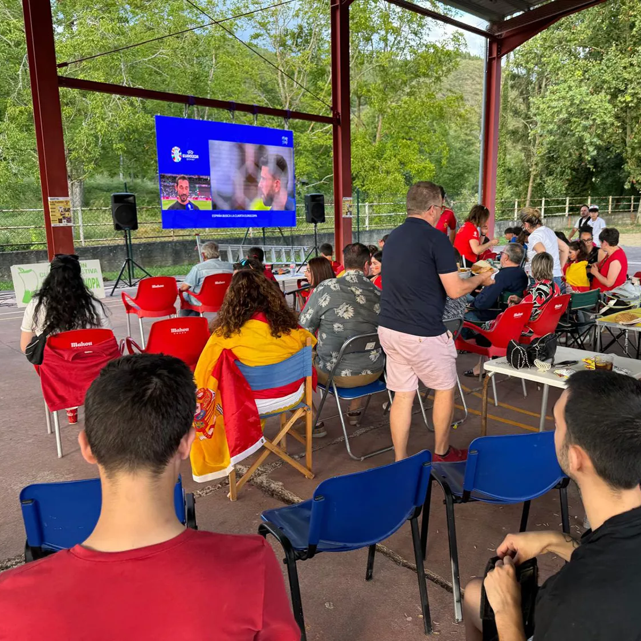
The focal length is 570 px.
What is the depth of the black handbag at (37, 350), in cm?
375.0
